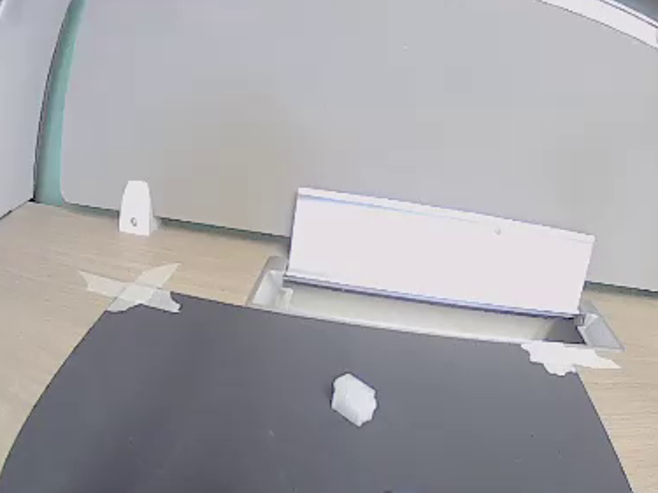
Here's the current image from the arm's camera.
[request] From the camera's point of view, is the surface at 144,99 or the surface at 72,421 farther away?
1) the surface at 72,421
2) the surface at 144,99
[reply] 2)
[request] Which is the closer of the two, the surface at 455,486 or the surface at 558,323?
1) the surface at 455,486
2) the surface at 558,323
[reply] 1)
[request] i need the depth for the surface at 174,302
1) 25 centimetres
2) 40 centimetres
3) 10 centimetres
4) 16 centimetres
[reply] 2)
